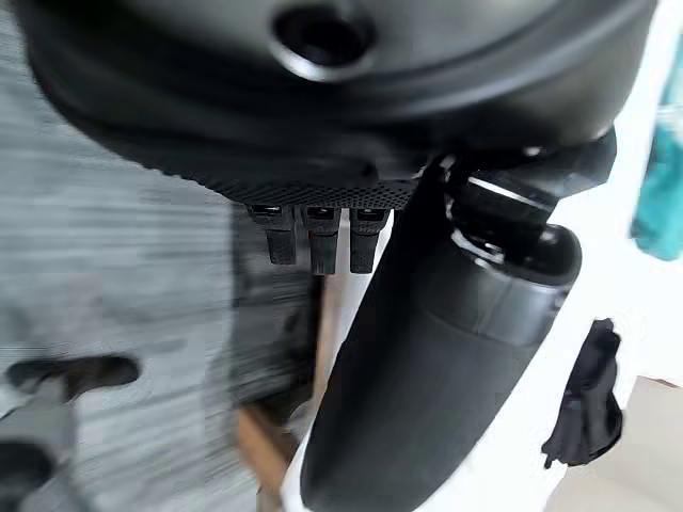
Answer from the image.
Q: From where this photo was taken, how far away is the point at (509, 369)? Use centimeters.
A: 6.9 cm
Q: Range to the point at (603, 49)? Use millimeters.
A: 43 mm
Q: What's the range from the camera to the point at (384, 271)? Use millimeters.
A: 74 mm
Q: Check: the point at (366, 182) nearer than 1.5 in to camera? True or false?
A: false
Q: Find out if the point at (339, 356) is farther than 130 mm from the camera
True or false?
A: false
